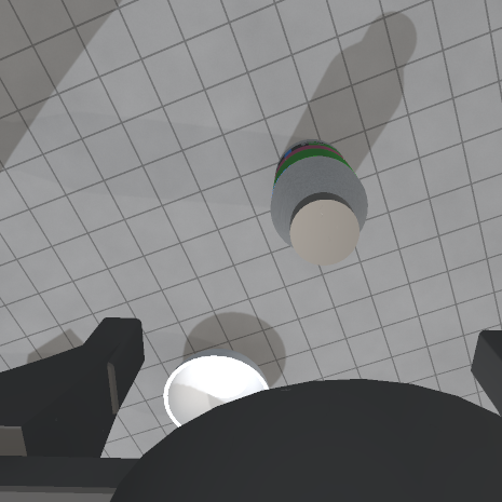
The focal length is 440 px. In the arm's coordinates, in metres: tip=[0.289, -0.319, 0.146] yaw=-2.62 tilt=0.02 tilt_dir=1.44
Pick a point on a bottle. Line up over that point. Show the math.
Bottle: pixel (317, 202)
Spot straight below the gripper: (302, 241)
Offset right in the picture ≈ 0.006 m
Offset up in the picture ≈ 0.018 m
Picture right, in the arm's axes = (cos(yaw), sin(yaw)) = (cos(-2.62), sin(-2.62)) = (-0.867, -0.498)
Picture up, in the arm's axes = (-sin(yaw), cos(yaw)) = (0.498, -0.867)
Move = offset right × picture right + offset up × picture up = 0.006 × (-0.867, -0.498) + 0.018 × (0.498, -0.867) = (0.004, -0.019) m
Goal = tip + move = (0.289, -0.319) + (0.004, -0.019) = (0.293, -0.338) m
Length of the move = √(0.004² + (-0.019)²) = 0.019 m
Lined up before moving (within 0.02 m)? 0.019 < 0.02, so yes
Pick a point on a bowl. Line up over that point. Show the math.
Bowl: pixel (209, 383)
Spot straight below the gripper: (302, 241)
Offset right in the picture ≈ -0.065 m
Offset up in the picture ≈ -0.174 m
Picture right, in the arm's axes = (cos(yaw), sin(yaw)) = (cos(-2.62), sin(-2.62)) = (-0.867, -0.498)
Picture up, in the arm's axes = (-sin(yaw), cos(yaw)) = (0.498, -0.867)
Move = offset right × picture right + offset up × picture up = -0.065 × (-0.867, -0.498) + (-0.174) × (0.498, -0.867) = (-0.030, 0.183) m
Goal = tip + move = (0.289, -0.319) + (-0.030, 0.183) = (0.259, -0.136) m
Length of the move = √((-0.030)² + 0.183²) = 0.185 m
Lined up before moving (within 0.02 m)? 0.185 ≥ 0.02, so no
